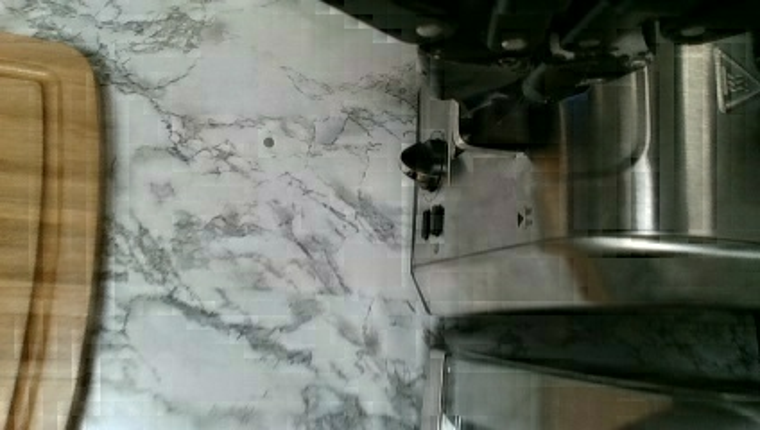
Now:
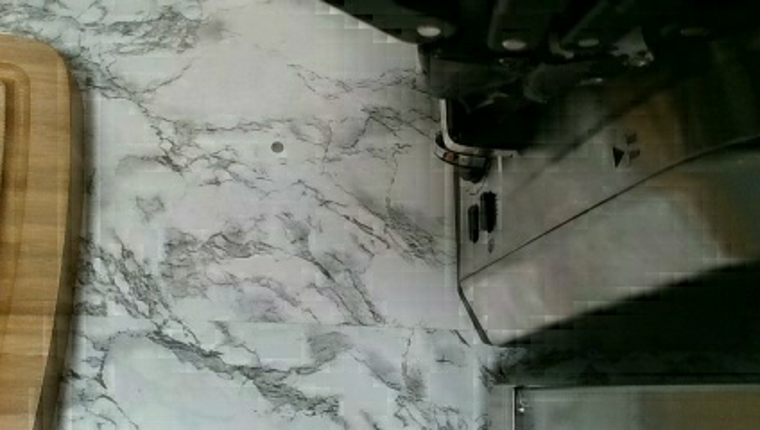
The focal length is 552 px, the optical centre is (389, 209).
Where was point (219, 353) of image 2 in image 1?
[218, 314]
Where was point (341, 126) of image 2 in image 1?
[323, 125]
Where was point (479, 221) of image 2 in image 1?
[430, 225]
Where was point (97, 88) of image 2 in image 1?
[115, 84]
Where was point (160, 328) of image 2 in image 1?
[171, 293]
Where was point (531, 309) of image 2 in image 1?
[461, 300]
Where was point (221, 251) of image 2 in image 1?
[221, 231]
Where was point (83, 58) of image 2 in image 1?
[101, 54]
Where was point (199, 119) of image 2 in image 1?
[203, 114]
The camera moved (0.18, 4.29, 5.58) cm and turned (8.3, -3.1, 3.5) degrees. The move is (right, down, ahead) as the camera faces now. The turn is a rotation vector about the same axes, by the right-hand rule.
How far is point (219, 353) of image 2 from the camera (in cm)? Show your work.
In image 1: (218, 314)
Lens distortion: small
Corrected for the turn = (218, 314) rotated by (-8.3, 3.1, -3.5) degrees = (253, 407)
Disparity in y = 407 - 353 = 54 px
Pixels from centre = 407 - 209 = 198 px
Depth = (focal length · move down - pixels from centre · move ahead) / disparity = (552 · 4.29 - 198 · 5.58) / 54 = (2368.08 - 1104.84) / 54 = 1263.24 / 54 = 23.4 cm
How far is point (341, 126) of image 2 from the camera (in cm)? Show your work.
In image 1: (323, 125)
Lens distortion: small
Corrected for the turn = (323, 125) rotated by (-8.3, 3.1, -3.5) degrees = (351, 209)
Disparity in y = 209 - 126 = 83 px
Pixels from centre = 209 - 209 = 0 px
Depth = (focal length · move down - pixels from centre · move ahead) / disparity = (552 · 4.29 - 0 · 5.58) / 83 = (2368.08 - 0) / 83 = 2368.08 / 83 = 28.5 cm
